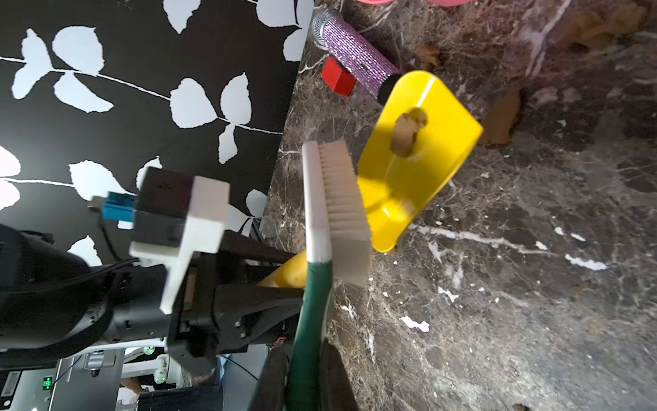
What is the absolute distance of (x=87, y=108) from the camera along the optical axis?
0.50m

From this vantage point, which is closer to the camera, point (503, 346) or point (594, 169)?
point (594, 169)

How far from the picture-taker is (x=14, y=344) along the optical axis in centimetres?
13.9

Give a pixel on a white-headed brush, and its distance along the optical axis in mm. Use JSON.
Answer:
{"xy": [344, 206], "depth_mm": 128}

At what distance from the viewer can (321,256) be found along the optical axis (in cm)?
10.9

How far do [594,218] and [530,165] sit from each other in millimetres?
46

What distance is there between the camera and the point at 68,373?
71.9 cm

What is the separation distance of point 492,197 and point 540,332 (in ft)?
0.28

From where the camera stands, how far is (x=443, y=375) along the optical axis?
245 millimetres

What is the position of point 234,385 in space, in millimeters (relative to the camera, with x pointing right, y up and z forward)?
(-216, -381, 641)

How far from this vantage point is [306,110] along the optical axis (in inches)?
21.16

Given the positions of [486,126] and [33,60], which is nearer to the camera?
[486,126]

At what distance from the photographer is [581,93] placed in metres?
0.19

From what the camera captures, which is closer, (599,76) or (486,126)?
(599,76)

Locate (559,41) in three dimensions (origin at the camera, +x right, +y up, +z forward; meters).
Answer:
(0.153, 0.103, 0.201)

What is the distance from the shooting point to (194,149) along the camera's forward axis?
0.61m

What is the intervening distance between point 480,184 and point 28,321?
0.31 meters

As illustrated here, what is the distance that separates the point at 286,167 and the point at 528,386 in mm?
484

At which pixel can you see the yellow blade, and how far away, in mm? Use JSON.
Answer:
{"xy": [425, 153], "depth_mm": 155}
